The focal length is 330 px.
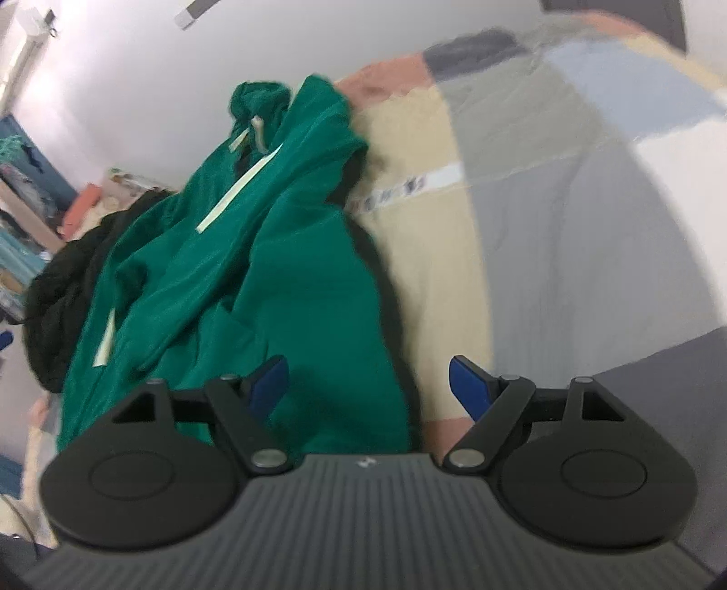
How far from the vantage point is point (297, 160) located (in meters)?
0.32

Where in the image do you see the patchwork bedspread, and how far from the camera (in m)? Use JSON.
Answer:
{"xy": [568, 218], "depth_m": 0.199}

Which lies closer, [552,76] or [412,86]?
[552,76]

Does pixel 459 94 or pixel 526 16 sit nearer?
pixel 459 94

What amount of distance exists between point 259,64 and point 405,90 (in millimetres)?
1288

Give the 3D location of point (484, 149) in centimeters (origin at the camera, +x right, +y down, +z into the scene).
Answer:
(10.8, -12.4, 28.8)

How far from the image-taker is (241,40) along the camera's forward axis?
3.971 ft

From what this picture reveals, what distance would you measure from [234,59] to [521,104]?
1544 mm

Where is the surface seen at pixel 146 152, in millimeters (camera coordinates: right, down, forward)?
(-1315, -774, 1595)

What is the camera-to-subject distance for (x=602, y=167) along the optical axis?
203mm

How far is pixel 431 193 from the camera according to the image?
0.28 m

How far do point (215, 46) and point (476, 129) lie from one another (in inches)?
61.83

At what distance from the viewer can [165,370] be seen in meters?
0.30

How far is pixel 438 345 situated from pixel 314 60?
159.1cm

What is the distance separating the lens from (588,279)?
0.17m

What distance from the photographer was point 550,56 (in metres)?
0.34

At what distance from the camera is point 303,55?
4.288ft

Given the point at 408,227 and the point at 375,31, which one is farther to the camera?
the point at 375,31
